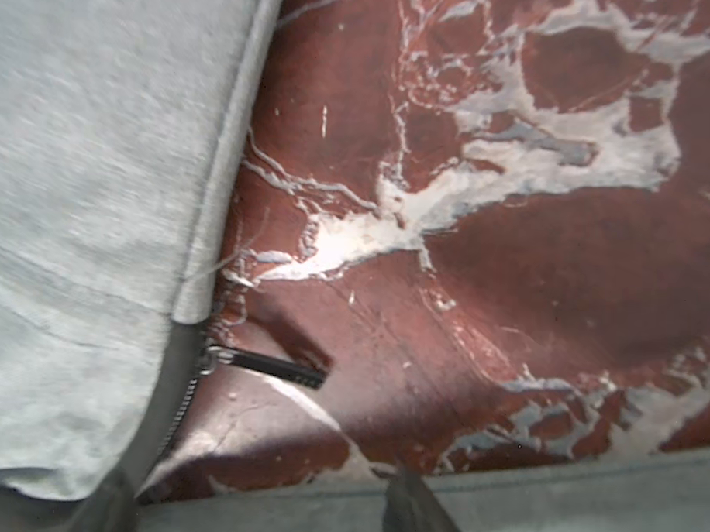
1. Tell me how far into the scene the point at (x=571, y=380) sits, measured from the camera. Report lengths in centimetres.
Its depth is about 15.2cm.
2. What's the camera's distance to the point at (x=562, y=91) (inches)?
I'd say 5.6in.
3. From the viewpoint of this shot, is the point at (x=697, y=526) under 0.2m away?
Yes.
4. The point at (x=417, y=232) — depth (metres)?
Approximately 0.154m.
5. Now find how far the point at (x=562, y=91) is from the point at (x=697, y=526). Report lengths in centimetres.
Roughly 9.1cm.
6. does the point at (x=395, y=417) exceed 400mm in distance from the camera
No.
